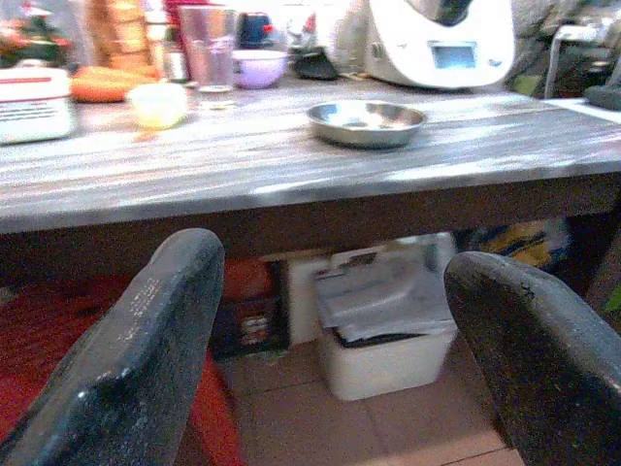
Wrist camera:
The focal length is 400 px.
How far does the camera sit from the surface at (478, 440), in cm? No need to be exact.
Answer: The surface at (478, 440) lies at roughly 92 cm from the camera.
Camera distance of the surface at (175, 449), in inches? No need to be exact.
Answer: The surface at (175, 449) is at a depth of 3 in.
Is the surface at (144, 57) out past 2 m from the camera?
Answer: no
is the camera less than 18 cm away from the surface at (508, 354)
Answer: yes
